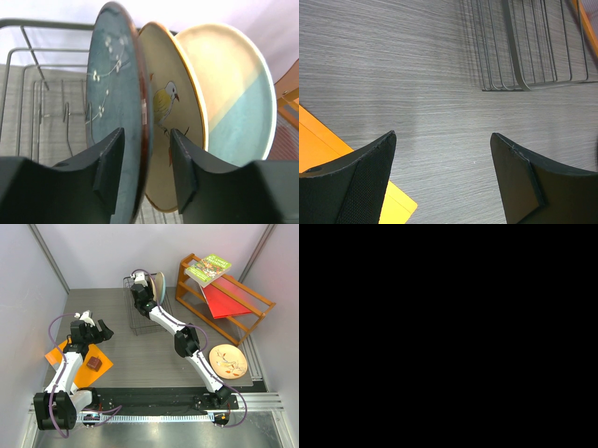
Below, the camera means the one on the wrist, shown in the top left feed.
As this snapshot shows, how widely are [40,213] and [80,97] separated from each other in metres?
0.285

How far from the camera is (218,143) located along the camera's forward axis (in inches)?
7.23

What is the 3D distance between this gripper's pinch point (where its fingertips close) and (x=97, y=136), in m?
0.092

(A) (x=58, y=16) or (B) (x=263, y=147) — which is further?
(A) (x=58, y=16)

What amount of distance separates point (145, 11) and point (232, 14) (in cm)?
12.8

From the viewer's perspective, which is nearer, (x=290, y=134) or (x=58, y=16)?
(x=58, y=16)

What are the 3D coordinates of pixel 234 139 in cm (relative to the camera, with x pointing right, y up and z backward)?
(7.9, -2.5, -17.1)

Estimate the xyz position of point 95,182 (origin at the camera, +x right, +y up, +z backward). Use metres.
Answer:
(-0.023, -0.029, -0.075)

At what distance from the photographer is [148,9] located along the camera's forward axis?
247mm

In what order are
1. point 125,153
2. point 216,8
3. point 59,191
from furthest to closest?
point 216,8, point 125,153, point 59,191

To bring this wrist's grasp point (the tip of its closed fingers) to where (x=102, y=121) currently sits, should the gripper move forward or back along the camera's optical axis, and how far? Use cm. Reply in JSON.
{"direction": "forward", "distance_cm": 5.7}

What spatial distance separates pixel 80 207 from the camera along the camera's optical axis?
65 millimetres

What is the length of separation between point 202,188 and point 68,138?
254mm

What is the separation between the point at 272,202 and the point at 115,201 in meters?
0.102

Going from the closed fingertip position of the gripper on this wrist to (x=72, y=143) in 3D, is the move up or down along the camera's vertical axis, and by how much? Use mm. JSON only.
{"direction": "down", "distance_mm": 30}

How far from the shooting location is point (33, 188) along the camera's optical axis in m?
0.041

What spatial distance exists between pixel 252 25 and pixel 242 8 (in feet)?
0.139

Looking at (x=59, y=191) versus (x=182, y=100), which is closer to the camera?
(x=59, y=191)

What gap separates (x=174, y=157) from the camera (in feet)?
0.433

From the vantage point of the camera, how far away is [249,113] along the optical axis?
0.524 ft

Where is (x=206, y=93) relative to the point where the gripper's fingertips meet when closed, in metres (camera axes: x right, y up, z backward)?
(0.063, 0.037, -0.045)

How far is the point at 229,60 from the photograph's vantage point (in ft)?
0.583

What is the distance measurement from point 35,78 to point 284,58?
18.54 inches

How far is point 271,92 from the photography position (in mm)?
146

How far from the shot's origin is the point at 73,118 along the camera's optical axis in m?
0.290

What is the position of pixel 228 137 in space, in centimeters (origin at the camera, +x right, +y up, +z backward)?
(7.6, -2.5, -17.6)

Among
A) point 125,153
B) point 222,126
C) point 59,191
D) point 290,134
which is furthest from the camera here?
point 290,134
